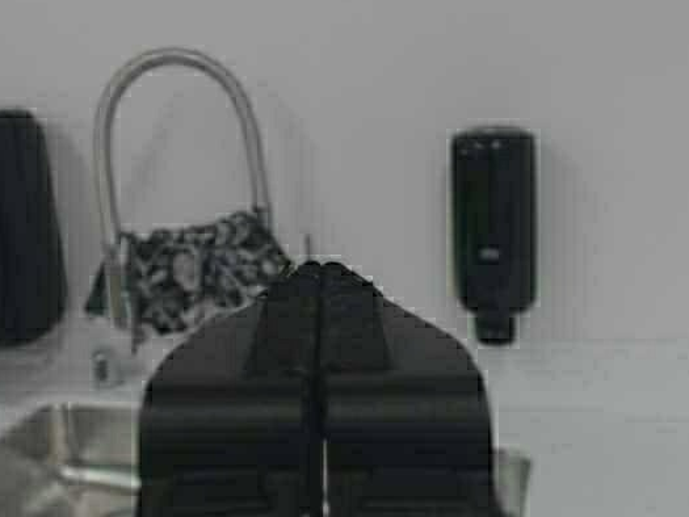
Guess how far pixel (257, 25) is from the lens. Answer: Pixel (257, 25) lies at roughly 109.4cm from the camera.
What depth does the camera see pixel (634, 263) at? Answer: Measured from the camera, pixel (634, 263) is 102.8cm away.
Has pixel (118, 230) got more than 50cm of space between it and the camera? Answer yes or no. Answer: yes
What's the camera depth reading for pixel (82, 221)? Answer: The camera is separated from pixel (82, 221) by 126.7cm.
camera to pixel (193, 3) distance pls Answer: In this image, the depth of pixel (193, 3) is roughly 111.6cm.
How far away does pixel (448, 286) sit from the point where this was shot? Answer: Relative to the camera, pixel (448, 286) sits at a depth of 110.6cm.
Tell me the distance from the viewpoint to pixel (537, 232). Answer: Relative to the camera, pixel (537, 232) sits at a depth of 105.1cm.
